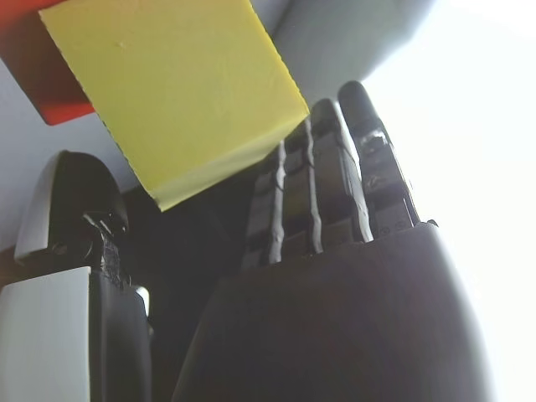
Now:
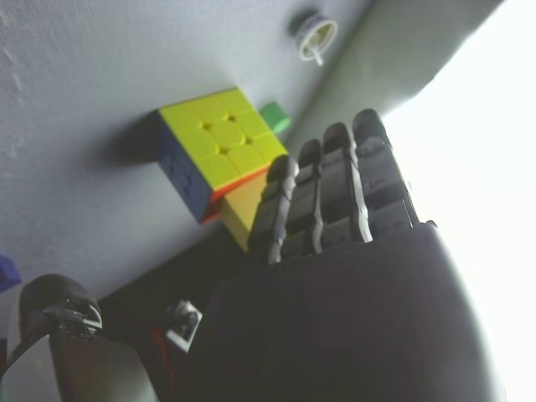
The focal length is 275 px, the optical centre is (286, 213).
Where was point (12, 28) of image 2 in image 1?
out of view
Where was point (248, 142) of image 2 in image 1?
out of view
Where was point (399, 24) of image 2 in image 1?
out of view
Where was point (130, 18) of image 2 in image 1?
out of view
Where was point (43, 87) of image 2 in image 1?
out of view
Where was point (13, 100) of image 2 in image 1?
out of view
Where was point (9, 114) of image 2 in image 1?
out of view
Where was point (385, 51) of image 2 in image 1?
out of view
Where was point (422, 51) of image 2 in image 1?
out of view
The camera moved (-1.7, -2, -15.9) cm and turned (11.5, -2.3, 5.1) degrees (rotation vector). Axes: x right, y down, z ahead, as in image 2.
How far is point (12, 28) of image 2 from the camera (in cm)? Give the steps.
In image 1: out of view, so can't triangulate
Estimated depth ~ 12.4 cm
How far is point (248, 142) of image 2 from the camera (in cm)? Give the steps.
In image 1: out of view, so can't triangulate
Estimated depth ~ 26.1 cm
